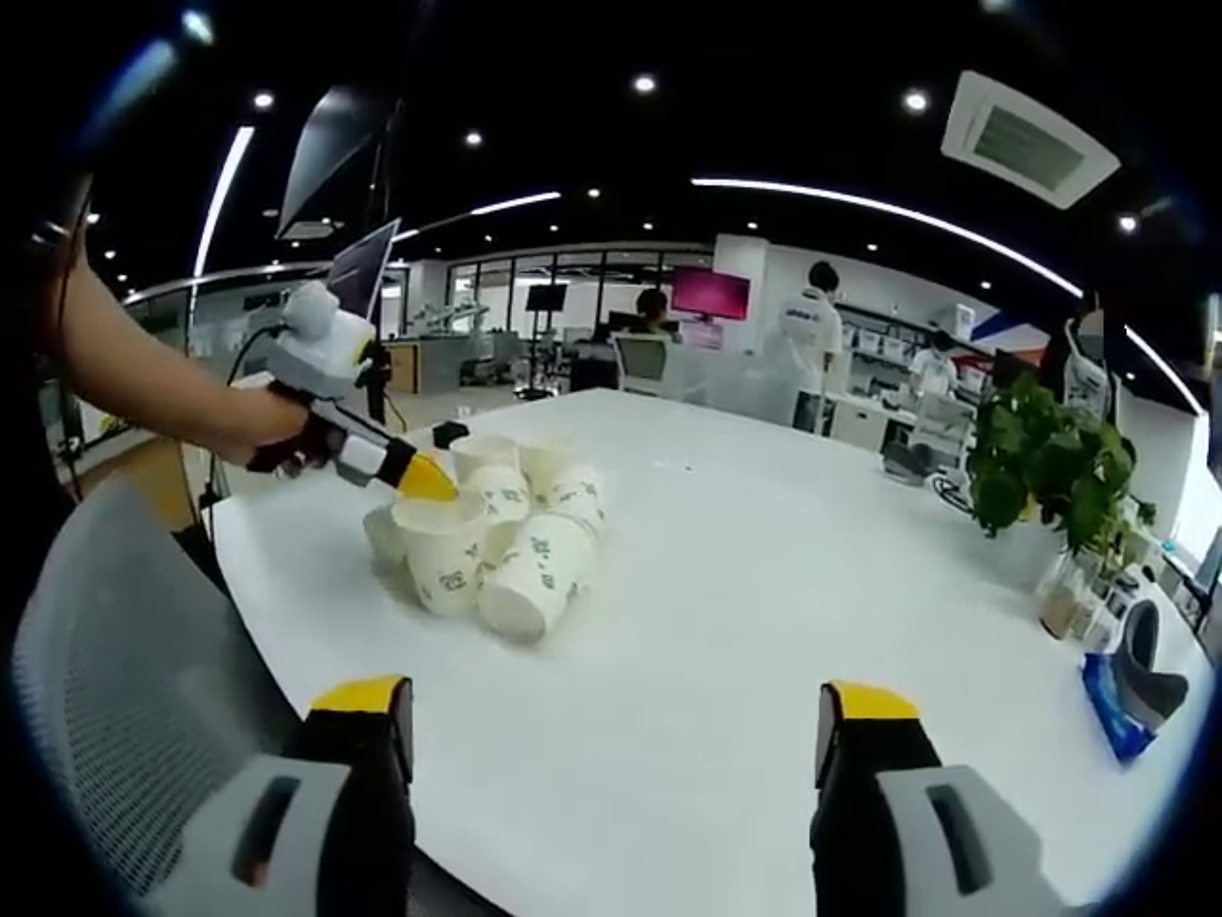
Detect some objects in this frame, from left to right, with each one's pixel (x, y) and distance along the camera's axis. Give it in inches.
white paper cup: [443, 541], 10.1 in
white paper cup: [470, 453], 16.1 in
white paper cup: [505, 491], 14.2 in
white paper cup: [522, 598], 9.8 in
white paper cup: [543, 457], 16.5 in
white paper cup: [577, 493], 14.8 in
white office chair: [642, 358], 88.6 in
pink monitor screen: [707, 293], 110.0 in
white office chair: [944, 425], 81.5 in

